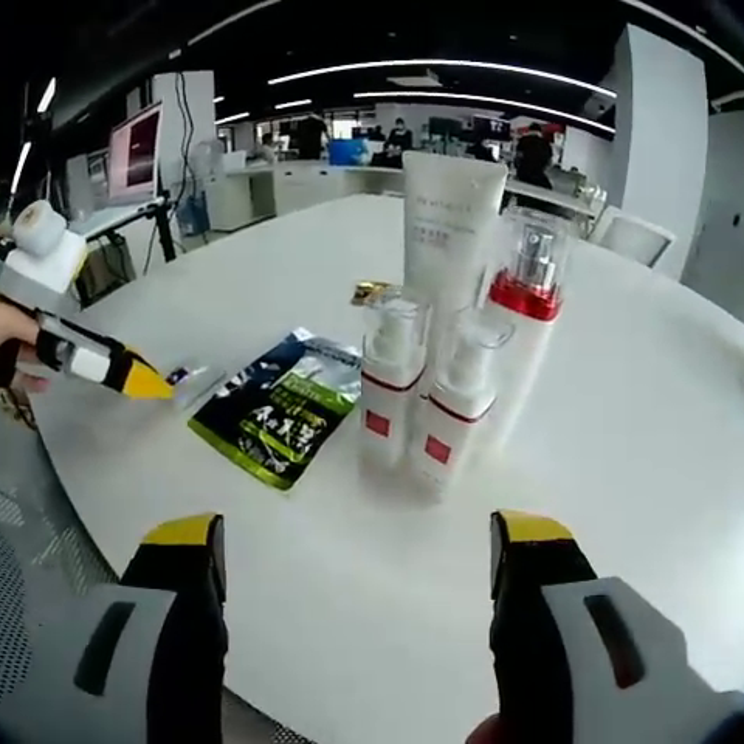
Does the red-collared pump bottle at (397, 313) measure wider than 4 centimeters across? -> no
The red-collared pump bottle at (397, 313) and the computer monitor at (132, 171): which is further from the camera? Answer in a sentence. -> Measured from the camera, the farther of the red-collared pump bottle at (397, 313) and the computer monitor at (132, 171) is the computer monitor.
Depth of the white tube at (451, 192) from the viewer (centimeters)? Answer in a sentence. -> Along the camera's viewing axis, the white tube at (451, 192) is 14.7 centimeters out.
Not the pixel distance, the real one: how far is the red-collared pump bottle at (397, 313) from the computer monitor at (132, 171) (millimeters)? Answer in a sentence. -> A string stretched from the red-collared pump bottle at (397, 313) to the computer monitor at (132, 171) would measure 835 millimeters.
